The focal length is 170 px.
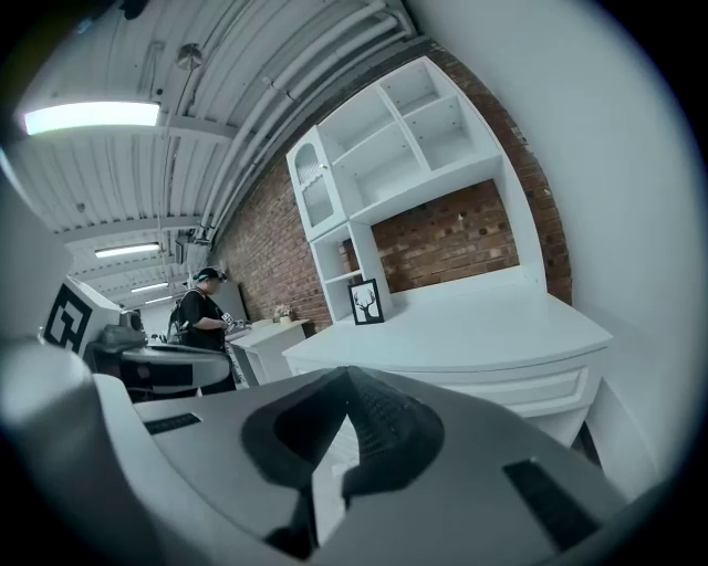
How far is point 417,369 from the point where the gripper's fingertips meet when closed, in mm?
309

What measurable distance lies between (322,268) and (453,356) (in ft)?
2.567

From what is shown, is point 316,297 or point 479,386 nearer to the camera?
point 479,386

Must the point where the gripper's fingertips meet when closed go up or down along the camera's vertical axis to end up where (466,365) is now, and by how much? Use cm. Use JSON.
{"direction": "down", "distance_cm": 10.5}

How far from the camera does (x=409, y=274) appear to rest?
966mm

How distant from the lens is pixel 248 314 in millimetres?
2428

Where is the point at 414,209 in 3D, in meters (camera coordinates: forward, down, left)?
(0.876, -0.438, -0.367)

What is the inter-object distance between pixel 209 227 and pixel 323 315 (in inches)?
103.83

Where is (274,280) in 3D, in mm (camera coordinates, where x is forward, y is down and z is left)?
(1780, -62, 845)

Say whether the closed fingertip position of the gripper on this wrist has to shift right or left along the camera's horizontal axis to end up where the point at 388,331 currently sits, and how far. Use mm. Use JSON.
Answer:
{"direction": "right", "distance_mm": 152}

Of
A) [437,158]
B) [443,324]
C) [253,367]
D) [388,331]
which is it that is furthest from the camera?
[253,367]

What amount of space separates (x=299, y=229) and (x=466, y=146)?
133.5 cm

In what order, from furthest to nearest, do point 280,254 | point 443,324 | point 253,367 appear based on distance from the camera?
point 280,254
point 253,367
point 443,324

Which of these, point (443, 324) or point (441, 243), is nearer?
point (443, 324)

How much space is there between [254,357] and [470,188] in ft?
6.300

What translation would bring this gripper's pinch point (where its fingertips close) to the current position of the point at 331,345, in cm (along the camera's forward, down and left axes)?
(51.8, 17.9, 6.7)

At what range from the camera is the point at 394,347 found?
46.3cm

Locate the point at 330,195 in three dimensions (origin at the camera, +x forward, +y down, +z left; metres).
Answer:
(0.783, -0.460, 0.102)

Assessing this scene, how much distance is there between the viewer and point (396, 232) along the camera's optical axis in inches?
37.80

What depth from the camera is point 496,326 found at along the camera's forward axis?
1.161 feet

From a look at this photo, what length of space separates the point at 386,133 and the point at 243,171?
1782mm

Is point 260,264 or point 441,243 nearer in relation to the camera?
point 441,243

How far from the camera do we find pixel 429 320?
0.579m

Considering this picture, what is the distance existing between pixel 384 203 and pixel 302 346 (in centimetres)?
72.6

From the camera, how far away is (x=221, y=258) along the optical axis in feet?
9.265

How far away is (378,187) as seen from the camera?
891 mm

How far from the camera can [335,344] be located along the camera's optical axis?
24.67 inches
